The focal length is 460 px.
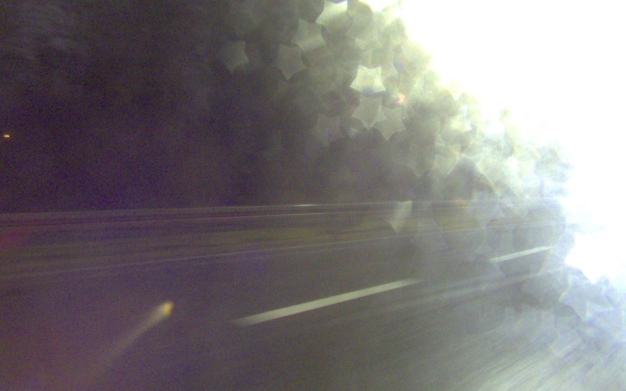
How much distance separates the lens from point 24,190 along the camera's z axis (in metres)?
13.9

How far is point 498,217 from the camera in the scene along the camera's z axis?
659 inches

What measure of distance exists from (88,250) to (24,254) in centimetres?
99

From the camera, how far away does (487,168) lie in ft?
109

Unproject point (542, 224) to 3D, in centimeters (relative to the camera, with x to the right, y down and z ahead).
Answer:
(798, 94, 1677)

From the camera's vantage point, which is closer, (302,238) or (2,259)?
(2,259)

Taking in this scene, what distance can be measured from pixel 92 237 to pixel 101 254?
2.12 meters

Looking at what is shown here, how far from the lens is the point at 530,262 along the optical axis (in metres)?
8.95

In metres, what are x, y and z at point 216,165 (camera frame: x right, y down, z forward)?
(-3.78, -1.12, 17.66)

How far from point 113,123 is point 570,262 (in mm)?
14254

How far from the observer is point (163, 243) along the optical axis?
9020 millimetres

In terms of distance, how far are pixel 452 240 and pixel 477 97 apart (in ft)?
137

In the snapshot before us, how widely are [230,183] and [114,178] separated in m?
4.21

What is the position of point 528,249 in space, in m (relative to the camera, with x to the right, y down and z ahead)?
(4.77, 1.14, 10.67)

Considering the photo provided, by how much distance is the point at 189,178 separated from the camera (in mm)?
17045

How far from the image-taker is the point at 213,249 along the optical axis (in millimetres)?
8513

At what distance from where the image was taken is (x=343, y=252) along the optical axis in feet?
32.5

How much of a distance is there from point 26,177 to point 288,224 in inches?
353

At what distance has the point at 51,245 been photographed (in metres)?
8.23

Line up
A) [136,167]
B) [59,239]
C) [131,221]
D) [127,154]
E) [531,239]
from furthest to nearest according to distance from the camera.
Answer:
[127,154] > [136,167] > [531,239] > [59,239] > [131,221]

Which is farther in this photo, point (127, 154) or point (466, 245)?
point (127, 154)

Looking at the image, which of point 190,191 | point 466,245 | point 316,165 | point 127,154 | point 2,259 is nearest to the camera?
point 2,259

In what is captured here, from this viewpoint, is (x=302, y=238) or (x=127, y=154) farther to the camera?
(x=127, y=154)
